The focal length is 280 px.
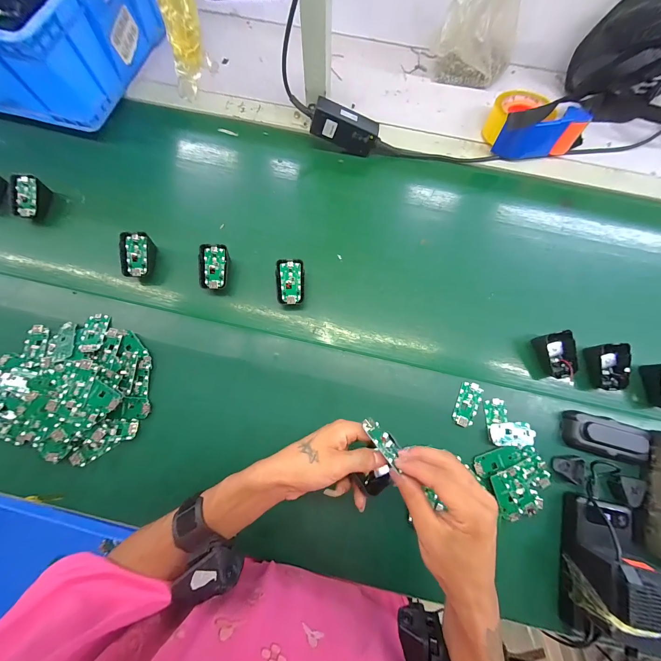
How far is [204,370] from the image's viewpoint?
1.336 ft

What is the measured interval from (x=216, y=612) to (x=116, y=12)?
0.927 metres

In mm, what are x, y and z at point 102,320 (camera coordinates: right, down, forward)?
(-353, -16, 436)

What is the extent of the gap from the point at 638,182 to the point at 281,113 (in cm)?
69.2

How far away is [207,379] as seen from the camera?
40.8cm

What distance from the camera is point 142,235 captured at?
0.444 meters

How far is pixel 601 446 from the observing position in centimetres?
38.4

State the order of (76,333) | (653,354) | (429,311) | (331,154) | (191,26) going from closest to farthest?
(191,26) → (76,333) → (331,154) → (429,311) → (653,354)

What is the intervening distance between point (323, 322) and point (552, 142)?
522 mm

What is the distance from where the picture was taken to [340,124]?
0.484 metres

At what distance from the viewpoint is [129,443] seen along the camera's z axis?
0.393 m

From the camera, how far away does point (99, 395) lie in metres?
0.386

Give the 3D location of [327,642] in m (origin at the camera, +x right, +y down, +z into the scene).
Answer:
(-0.002, 0.290, 0.261)

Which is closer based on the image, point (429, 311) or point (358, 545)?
point (358, 545)

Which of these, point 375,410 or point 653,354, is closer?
point 375,410

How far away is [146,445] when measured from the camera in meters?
0.392

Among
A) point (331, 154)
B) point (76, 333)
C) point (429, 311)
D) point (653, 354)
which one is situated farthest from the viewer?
point (653, 354)

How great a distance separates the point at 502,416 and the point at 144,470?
20.19 inches

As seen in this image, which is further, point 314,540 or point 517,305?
point 517,305

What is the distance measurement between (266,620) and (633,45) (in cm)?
105.4

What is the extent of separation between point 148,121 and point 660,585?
1.080 metres

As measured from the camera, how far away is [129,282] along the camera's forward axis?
0.464 metres

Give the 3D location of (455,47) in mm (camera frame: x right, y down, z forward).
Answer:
(230, -520, 516)
